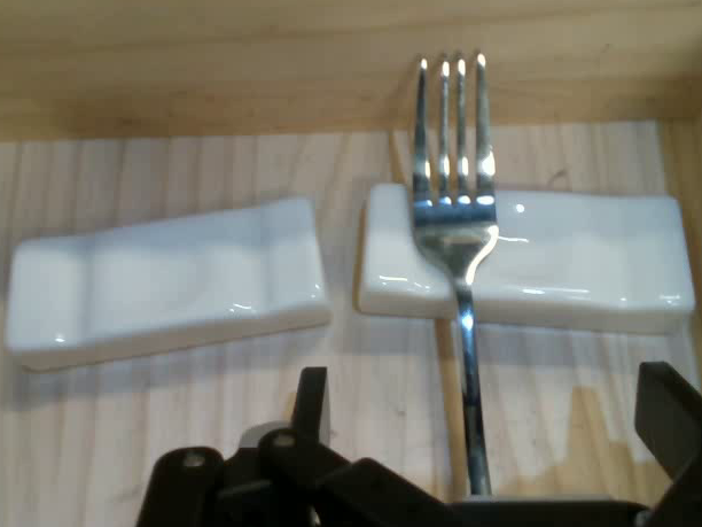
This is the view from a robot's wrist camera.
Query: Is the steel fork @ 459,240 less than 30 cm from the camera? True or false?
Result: True.
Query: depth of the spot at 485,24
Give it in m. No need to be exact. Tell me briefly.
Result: Seen from the camera, the spot at 485,24 lies at a depth of 0.21 m.
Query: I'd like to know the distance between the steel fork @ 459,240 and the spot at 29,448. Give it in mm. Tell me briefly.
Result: The real-world distance between the steel fork @ 459,240 and the spot at 29,448 is approximately 159 mm.
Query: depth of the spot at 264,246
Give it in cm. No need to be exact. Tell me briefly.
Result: From the lens, the spot at 264,246 is about 23 cm away.
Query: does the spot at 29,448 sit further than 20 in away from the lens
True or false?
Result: False.
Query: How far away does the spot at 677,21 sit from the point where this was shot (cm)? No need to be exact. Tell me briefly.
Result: The camera sees the spot at 677,21 at a depth of 21 cm.
